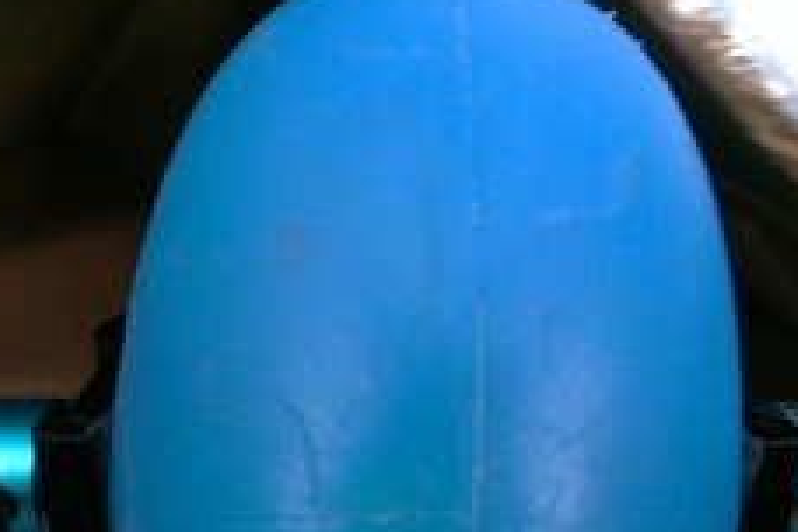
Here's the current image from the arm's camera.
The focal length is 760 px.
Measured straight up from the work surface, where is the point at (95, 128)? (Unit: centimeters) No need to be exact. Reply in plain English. It's 0 cm up.
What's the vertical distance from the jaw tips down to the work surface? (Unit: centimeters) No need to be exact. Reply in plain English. The drop is 13 cm.
